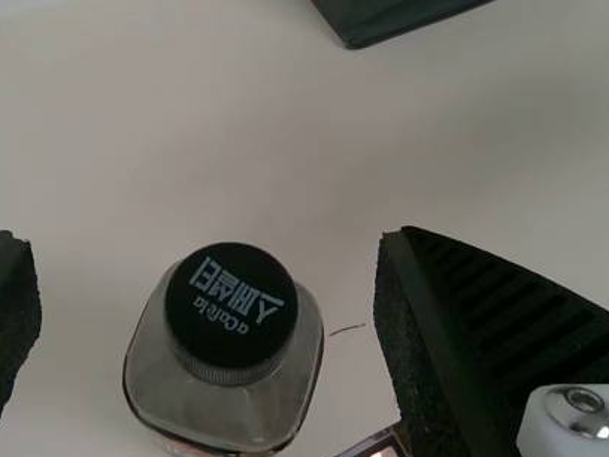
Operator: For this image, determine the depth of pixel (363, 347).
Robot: 13.3 inches
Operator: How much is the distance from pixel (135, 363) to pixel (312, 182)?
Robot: 8.4 inches
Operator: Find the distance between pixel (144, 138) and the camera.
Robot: 14.9 inches
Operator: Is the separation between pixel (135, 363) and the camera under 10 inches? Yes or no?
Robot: Yes
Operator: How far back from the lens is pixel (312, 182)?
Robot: 15.0 inches
